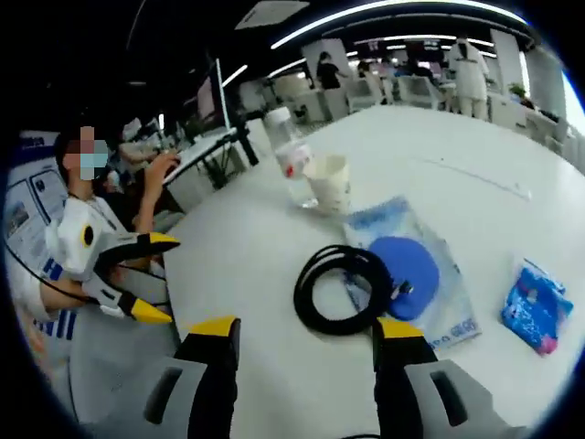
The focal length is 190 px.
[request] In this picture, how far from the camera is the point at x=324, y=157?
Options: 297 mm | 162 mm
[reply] 297 mm
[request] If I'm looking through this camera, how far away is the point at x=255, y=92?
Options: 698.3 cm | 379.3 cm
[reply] 379.3 cm
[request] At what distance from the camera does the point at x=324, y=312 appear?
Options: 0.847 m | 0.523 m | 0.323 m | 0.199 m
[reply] 0.199 m
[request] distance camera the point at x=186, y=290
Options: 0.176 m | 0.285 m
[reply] 0.285 m
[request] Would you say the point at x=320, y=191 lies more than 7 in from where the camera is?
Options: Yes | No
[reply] Yes
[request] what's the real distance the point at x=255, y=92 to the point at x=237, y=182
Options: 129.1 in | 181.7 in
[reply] 181.7 in
